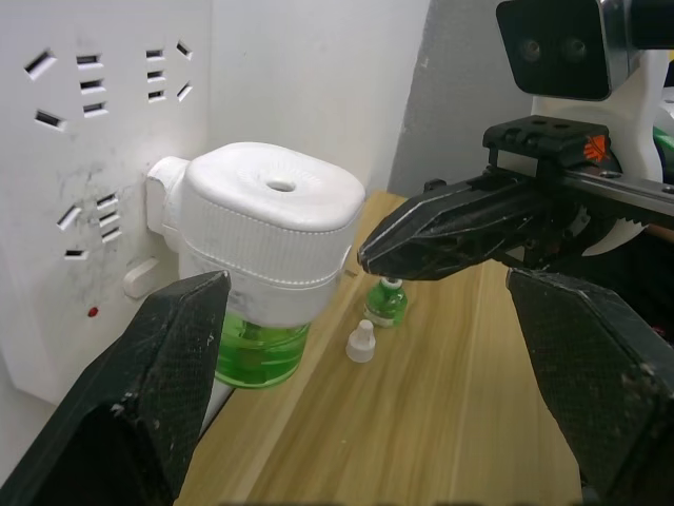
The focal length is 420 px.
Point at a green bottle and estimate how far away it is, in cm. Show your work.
Position in the image: (387, 299)
Edge pixels: (366, 299), (406, 305)
Size in the image = √((406 - 366)² + (305 - 299)²) = 40 px
Actual size ≈ 4.1 cm
Depth = focal length · actual size / size in the image = 420 · 4.1 / 40 = 43.0 cm
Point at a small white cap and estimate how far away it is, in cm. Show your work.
Position in the image: (361, 339)
Edge pixels: (358, 361), (364, 321)
Size in the image = √((364 - 358)² + (361 - 321)²) = 40 px
Actual size ≈ 3.9 cm
Depth = focal length · actual size / size in the image = 420 · 3.9 / 40 = 41.0 cm
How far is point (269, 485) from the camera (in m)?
0.291
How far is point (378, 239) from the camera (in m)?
0.144
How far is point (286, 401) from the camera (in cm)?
34.8
